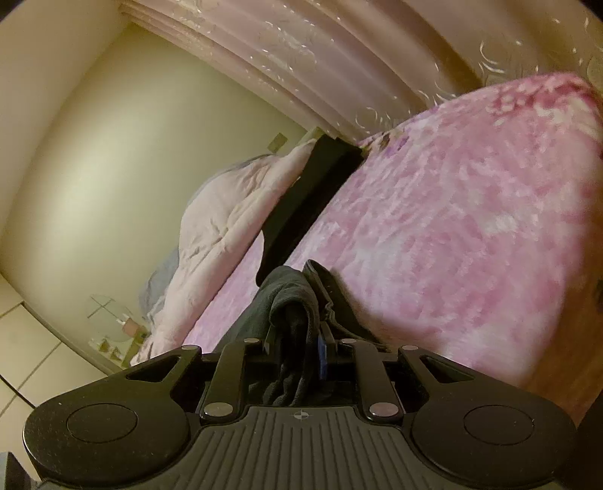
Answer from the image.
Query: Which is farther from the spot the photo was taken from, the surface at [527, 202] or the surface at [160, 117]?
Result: surface at [160, 117]
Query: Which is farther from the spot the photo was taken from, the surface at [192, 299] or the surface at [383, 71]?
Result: surface at [192, 299]
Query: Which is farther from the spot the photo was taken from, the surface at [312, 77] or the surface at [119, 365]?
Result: surface at [119, 365]
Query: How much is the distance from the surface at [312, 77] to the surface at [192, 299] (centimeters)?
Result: 93.8
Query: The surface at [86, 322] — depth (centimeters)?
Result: 160.7
